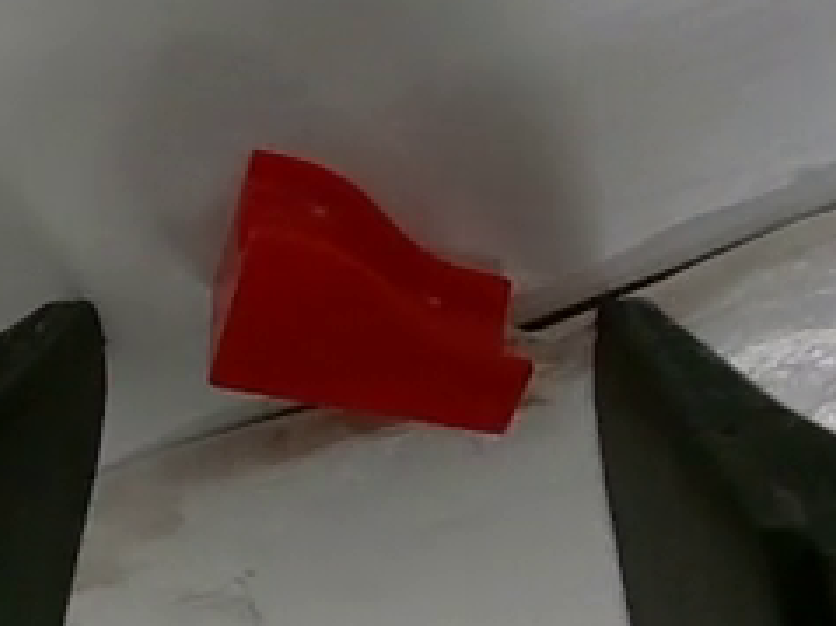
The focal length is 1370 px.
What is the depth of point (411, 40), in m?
0.14
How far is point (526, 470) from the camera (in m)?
0.17
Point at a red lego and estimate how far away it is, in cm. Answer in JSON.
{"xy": [358, 295], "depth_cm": 13.5}
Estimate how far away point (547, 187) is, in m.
0.15
